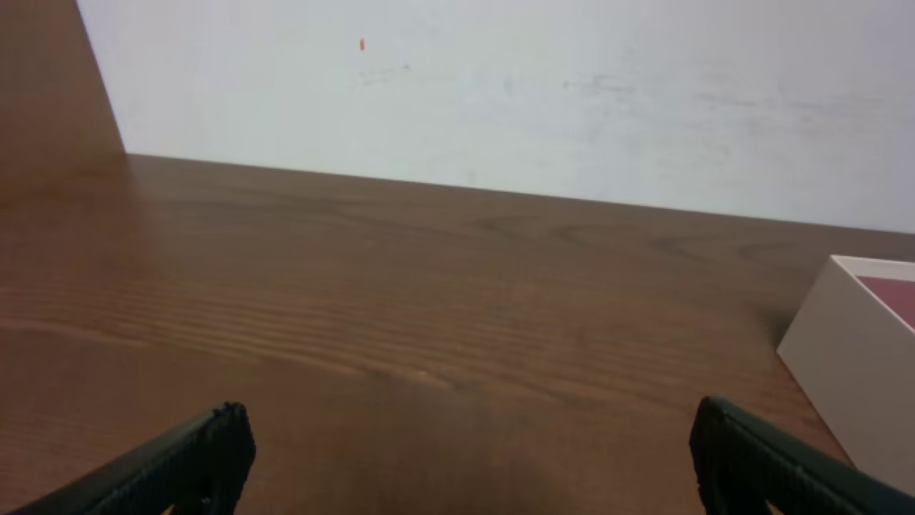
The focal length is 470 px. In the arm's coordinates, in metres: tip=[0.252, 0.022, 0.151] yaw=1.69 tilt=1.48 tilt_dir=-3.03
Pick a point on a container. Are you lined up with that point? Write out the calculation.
Container: pixel (847, 351)
Spot straight below the gripper: below the picture
Gap right in the picture ~ 0.254 m
Gap up in the picture ~ 0.155 m
Picture right, in the arm's axes = (cos(yaw), sin(yaw)) = (cos(1.69), sin(1.69)) = (-0.119, 0.993)
Picture up, in the arm's axes = (-sin(yaw), cos(yaw)) = (-0.993, -0.119)
Move = gap right * picture right + gap up * picture up = 0.254 * (-0.119, 0.993) + 0.155 * (-0.993, -0.119) = (-0.184, 0.234) m
Target = tip + move = (0.252, 0.022) + (-0.184, 0.234) = (0.068, 0.256) m
Length of the move = sqrt((-0.184)**2 + 0.234**2) = 0.298 m
Lined up (within 0.02 m)? 0.298 >= 0.02, so no
